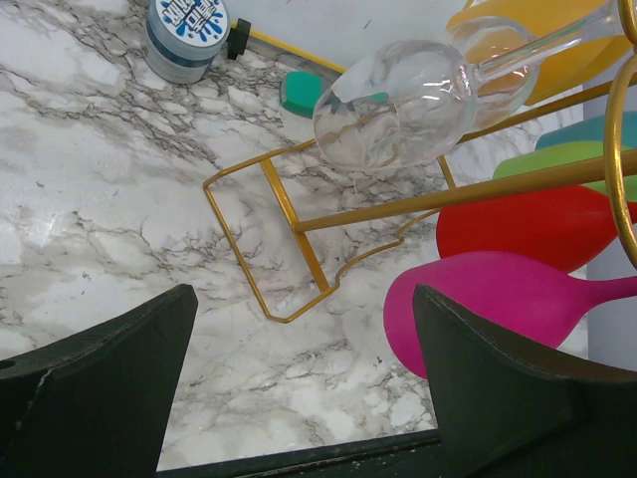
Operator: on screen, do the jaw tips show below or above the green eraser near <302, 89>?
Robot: Below
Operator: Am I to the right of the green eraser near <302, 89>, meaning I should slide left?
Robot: Yes
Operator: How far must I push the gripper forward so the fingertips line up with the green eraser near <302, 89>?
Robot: ~32.6cm
